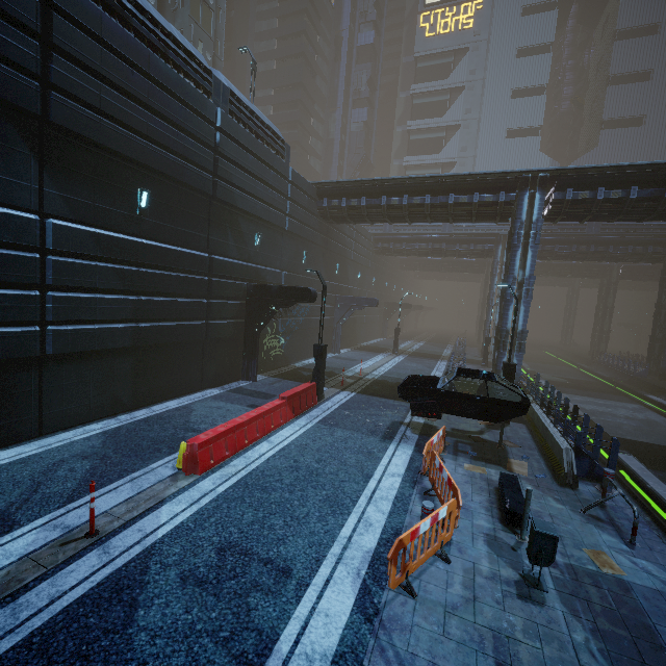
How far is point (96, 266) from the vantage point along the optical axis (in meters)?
9.85

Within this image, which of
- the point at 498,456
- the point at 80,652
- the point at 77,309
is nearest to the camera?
the point at 80,652

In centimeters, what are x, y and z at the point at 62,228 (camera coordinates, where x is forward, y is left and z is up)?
(895, 725, 281)

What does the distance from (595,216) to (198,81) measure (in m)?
20.6

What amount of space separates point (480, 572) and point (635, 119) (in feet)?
221

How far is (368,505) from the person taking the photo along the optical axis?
7.36 m

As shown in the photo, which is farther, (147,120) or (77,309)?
(147,120)

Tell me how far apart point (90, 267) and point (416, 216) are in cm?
1790

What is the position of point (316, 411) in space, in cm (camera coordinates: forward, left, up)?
(1324, 64, -312)

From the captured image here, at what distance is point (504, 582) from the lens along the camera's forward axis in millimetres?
5547

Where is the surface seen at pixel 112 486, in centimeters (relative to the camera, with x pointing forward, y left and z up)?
(726, 480, -335)

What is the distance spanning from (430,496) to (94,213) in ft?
39.6

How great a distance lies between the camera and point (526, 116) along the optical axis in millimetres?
51969

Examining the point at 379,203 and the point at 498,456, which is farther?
the point at 379,203

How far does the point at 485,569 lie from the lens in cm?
579

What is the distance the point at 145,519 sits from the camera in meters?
6.36

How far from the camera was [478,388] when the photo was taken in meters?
12.2

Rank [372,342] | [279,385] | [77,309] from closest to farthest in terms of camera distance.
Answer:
[77,309]
[279,385]
[372,342]

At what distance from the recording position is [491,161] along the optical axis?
54.1 meters

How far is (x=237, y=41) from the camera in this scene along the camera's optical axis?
47719 millimetres

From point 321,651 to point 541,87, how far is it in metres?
70.7

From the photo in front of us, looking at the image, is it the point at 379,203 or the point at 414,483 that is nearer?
the point at 414,483

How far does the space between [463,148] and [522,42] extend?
16.7 metres
